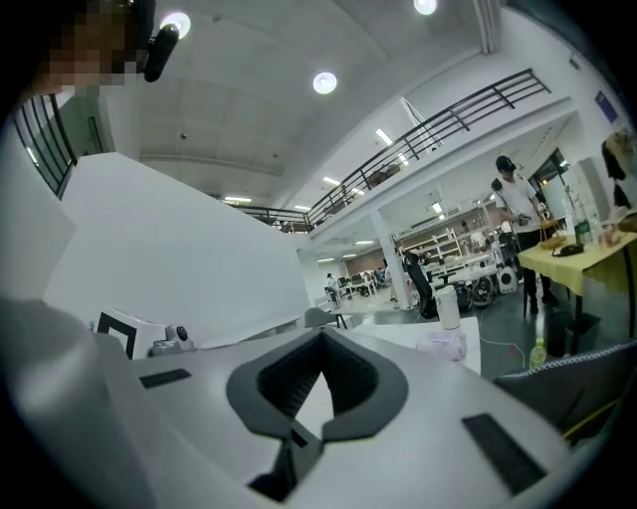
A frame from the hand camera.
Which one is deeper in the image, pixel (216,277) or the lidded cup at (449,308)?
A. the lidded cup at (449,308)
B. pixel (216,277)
B
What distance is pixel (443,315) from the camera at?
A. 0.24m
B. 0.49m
B
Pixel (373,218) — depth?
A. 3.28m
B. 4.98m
A
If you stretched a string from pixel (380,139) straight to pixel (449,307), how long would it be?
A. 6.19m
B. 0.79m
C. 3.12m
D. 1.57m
A
